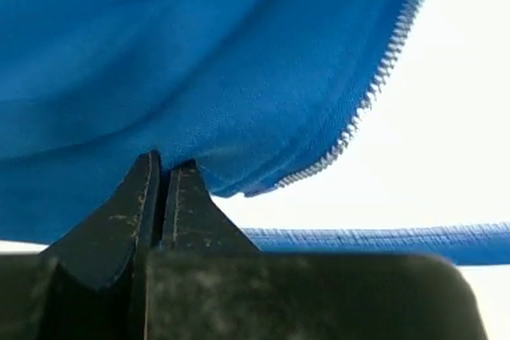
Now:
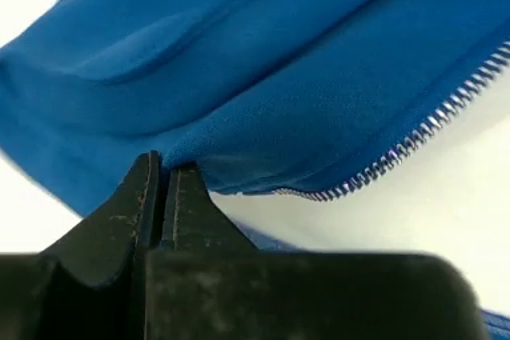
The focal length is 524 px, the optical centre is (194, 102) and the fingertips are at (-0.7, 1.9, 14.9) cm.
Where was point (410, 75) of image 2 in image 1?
[332, 60]
